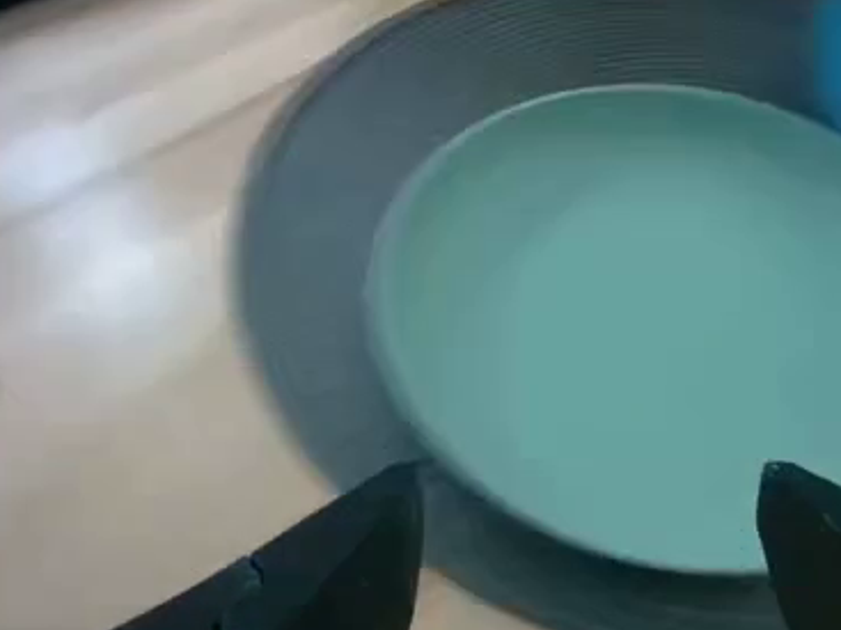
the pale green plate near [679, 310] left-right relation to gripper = right
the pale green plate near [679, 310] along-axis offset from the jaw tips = 15.9 cm
